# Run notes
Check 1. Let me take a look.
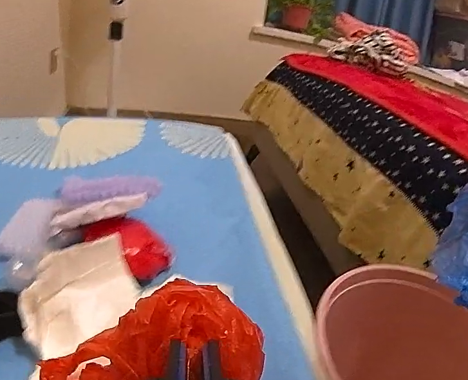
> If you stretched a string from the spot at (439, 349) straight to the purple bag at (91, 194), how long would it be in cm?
40.9
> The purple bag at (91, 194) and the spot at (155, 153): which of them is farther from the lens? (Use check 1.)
spot at (155, 153)
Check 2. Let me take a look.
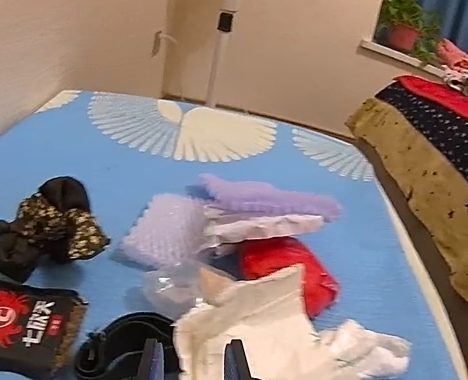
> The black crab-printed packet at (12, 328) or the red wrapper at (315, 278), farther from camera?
red wrapper
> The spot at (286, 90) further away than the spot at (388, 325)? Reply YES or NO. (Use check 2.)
YES.
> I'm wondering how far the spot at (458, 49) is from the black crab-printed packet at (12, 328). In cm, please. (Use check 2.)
234.3
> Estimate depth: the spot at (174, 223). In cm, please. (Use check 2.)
30.1
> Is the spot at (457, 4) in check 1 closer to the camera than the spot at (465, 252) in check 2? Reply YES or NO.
NO.
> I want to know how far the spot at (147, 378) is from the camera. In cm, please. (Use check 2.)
8.9
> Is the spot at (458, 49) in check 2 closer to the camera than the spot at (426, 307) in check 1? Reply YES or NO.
NO.
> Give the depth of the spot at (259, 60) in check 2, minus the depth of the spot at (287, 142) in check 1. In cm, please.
51.0
